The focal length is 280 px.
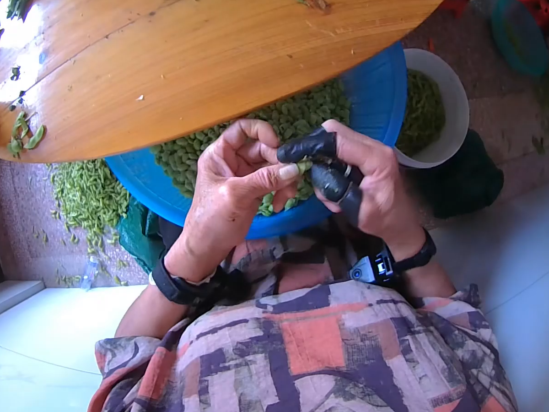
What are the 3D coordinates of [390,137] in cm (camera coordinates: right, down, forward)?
(13.7, -7.6, 30.1)

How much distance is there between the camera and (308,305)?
262mm

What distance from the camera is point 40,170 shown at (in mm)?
983

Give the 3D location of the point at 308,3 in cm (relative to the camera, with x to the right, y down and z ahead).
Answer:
(4.0, -18.9, 21.4)

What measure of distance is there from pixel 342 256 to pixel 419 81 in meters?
0.650

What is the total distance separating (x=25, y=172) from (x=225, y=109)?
139.9cm

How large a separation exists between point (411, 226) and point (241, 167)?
173 mm

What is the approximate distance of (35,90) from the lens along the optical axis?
0.737 feet

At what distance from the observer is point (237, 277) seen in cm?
31.1

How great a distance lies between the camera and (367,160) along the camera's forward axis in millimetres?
218

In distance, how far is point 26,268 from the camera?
1046 mm

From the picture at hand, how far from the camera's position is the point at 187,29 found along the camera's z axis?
0.722 feet

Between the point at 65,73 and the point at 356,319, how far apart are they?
40.0 cm

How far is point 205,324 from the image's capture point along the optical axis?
0.257 metres

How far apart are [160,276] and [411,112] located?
799 millimetres

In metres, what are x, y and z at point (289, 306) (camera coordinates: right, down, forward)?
(0.016, 0.099, 0.264)

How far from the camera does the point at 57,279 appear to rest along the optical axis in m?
1.069

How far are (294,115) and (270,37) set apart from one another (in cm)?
16.4
